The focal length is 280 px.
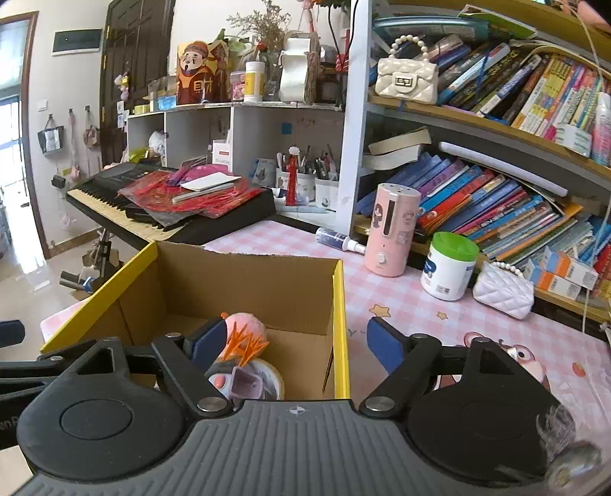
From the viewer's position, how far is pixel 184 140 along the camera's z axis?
106.6cm

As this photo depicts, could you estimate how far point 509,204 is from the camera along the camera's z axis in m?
0.47

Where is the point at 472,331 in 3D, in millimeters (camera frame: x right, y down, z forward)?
(287, 126, 384)

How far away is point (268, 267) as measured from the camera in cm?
33.1

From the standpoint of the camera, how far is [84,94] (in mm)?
1618

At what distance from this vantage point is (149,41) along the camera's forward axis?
3.979 feet

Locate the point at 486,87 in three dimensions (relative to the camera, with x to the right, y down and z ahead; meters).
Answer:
(0.386, -0.335, 0.405)

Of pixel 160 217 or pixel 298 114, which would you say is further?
pixel 298 114

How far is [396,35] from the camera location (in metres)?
0.45

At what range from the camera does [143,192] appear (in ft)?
2.33

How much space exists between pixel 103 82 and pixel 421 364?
8.958 feet

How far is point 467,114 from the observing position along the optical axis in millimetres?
419

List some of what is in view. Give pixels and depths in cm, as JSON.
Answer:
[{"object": "white quilted purse", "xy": [504, 291], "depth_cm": 40.1}, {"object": "tape roll", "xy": [272, 376], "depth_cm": 25.9}, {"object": "small toy car", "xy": [238, 382], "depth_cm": 24.9}, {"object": "yellow-edged cardboard box", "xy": [339, 305], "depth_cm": 24.7}, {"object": "small spray bottle", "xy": [338, 241], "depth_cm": 60.0}]

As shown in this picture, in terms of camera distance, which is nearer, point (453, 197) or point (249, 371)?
point (249, 371)

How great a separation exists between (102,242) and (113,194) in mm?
465

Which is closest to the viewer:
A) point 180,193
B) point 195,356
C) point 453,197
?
point 195,356

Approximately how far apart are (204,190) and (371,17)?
0.58m

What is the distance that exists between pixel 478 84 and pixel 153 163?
1.22 m
